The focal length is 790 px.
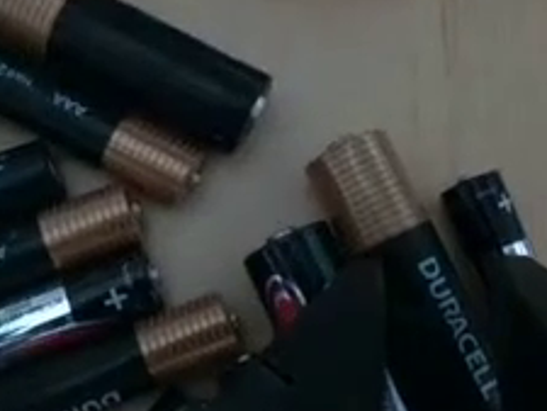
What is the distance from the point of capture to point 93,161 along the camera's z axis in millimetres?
124

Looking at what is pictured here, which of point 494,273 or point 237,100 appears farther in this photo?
point 237,100

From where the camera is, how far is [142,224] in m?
0.122

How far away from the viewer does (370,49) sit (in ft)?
0.439

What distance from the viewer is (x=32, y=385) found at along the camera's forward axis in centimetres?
11.5

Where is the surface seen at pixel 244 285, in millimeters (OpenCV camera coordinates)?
(-4, 12, 126)

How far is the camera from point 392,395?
0.110 metres

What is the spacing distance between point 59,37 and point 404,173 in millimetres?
56

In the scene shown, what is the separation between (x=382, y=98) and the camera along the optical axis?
0.434 feet

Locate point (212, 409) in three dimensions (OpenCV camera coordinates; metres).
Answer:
(-0.005, 0.017, 0.068)

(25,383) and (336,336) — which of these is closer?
(336,336)

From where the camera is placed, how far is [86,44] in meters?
0.120

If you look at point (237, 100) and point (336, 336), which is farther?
point (237, 100)

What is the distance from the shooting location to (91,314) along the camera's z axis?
0.384 feet

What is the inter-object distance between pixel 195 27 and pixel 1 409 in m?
0.065

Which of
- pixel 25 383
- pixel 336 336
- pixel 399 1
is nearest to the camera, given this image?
pixel 336 336

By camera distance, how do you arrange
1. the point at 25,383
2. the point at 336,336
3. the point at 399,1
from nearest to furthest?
the point at 336,336 < the point at 25,383 < the point at 399,1

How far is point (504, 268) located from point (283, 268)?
0.033 m

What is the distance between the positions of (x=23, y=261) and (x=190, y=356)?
0.027 meters

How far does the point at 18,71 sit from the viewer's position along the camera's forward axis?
121mm

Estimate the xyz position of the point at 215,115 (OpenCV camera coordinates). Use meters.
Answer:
(-0.009, -0.014, 0.120)

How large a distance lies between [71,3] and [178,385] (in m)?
0.059

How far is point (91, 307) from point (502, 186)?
0.212 ft
